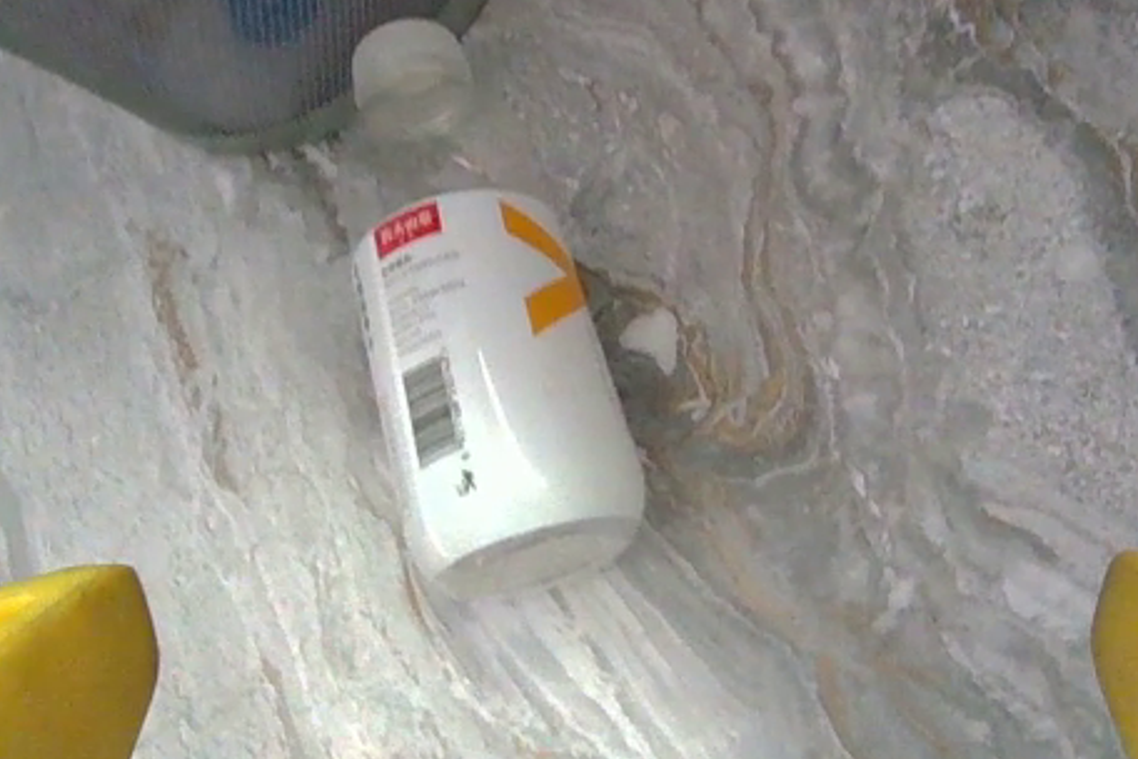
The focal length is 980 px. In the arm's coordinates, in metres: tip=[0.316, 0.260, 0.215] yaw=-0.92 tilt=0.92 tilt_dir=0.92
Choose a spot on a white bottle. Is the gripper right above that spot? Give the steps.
White bottle: at (515, 455)
Spot straight below the gripper: (867, 655)
Offset right in the image ≈ -0.073 m
Offset up in the image ≈ 0.047 m
Image right, in the arm's axes = (cos(yaw), sin(yaw)) = (cos(-0.92), sin(-0.92)) = (0.606, -0.796)
Image up, in the arm's axes = (-sin(yaw), cos(yaw)) = (0.796, 0.606)
Move = offset right · image right + offset up · image up = -0.073 · (0.606, -0.796) + 0.047 · (0.796, 0.606) = (-0.007, 0.087) m
Target = tip + move = (0.316, 0.260) + (-0.007, 0.087) = (0.309, 0.347) m
Distance to move = √((-0.007)² + 0.087²) = 0.087 m
Lined up (within 0.02 m)? 0.087 ≥ 0.02, so no
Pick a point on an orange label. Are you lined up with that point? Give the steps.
Orange label: at (557, 298)
Spot straight below the gripper: (867, 655)
Offset right in the image ≈ -0.069 m
Offset up in the image ≈ 0.095 m
Image right, in the arm's axes = (cos(yaw), sin(yaw)) = (cos(-0.92), sin(-0.92)) = (0.606, -0.796)
Image up, in the arm's axes = (-sin(yaw), cos(yaw)) = (0.796, 0.606)
Move = offset right · image right + offset up · image up = -0.069 · (0.606, -0.796) + 0.095 · (0.796, 0.606) = (0.034, 0.112) m
Target = tip + move = (0.316, 0.260) + (0.034, 0.112) = (0.350, 0.372) m
Distance to move = √(0.034² + 0.112²) = 0.117 m
Lined up (within 0.02 m)? 0.117 ≥ 0.02, so no
